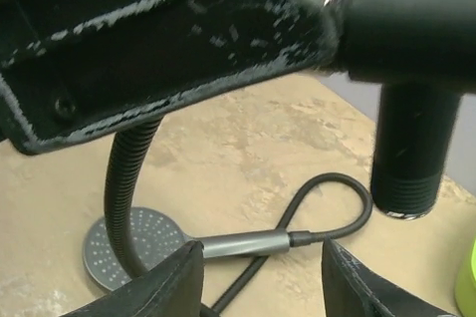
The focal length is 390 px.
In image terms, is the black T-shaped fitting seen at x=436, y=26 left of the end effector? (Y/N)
N

